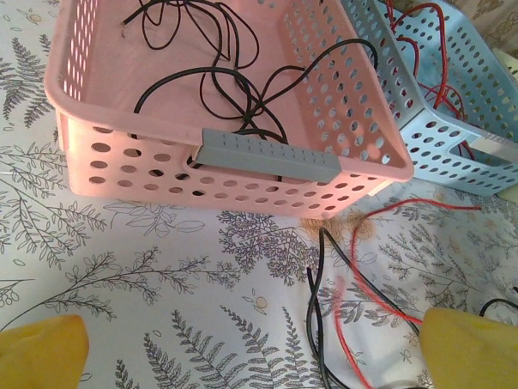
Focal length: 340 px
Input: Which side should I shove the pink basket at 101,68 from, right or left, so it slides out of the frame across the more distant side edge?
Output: left
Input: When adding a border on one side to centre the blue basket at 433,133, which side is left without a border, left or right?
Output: left
